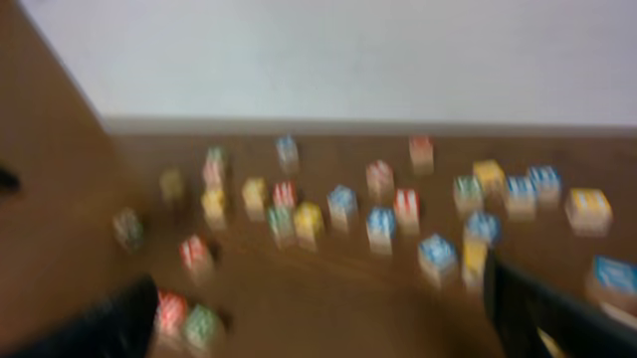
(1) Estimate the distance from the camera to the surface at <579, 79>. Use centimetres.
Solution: 47.2
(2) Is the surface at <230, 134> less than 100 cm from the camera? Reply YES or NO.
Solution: YES.
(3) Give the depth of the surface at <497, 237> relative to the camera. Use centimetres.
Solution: 37.8
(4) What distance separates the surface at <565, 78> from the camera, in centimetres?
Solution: 47.7
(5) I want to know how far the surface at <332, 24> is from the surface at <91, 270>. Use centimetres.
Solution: 55.6
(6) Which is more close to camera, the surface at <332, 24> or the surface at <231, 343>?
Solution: surface at <231, 343>
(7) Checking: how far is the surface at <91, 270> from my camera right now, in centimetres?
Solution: 49.2
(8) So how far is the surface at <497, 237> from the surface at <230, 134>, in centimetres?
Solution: 57.4
